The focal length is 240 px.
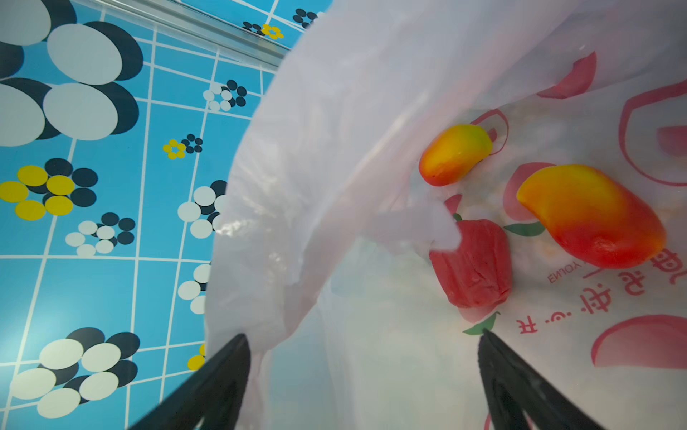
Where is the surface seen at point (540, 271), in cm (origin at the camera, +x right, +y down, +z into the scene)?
(15.5, 5.1, 20.9)

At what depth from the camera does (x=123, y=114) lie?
1.270ft

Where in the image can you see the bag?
(371,111)

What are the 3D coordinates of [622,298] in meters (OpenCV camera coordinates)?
(0.181, 0.059, 0.167)

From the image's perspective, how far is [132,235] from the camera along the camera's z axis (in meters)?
0.408

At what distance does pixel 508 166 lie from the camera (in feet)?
0.784

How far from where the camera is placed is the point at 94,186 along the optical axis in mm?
379

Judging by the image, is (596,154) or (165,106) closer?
(596,154)

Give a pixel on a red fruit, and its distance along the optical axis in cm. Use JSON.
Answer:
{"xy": [472, 261], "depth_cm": 21.6}

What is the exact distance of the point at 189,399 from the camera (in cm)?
6.2

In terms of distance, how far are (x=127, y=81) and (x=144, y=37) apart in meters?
0.073

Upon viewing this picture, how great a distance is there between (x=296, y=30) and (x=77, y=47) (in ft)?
1.053

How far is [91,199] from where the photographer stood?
0.379 metres

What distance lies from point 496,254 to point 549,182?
0.070 m

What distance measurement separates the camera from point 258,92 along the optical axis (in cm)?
48.3

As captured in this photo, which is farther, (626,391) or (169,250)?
(169,250)

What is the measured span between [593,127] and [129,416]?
0.771 m

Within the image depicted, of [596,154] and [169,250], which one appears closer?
[596,154]

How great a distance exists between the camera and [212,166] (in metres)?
0.457
